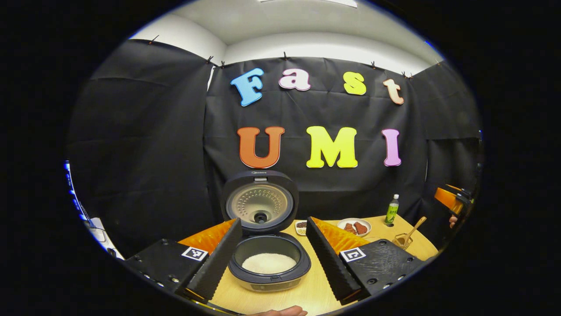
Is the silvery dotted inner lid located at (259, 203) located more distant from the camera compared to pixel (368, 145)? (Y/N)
N
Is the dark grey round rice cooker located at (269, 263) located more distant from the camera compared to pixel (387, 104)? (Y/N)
N
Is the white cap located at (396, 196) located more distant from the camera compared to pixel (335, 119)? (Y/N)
N
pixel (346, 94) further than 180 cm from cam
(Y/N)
N
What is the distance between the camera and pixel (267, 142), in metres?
approximately 0.860 m
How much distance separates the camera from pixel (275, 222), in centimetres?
approximately 39.2 cm
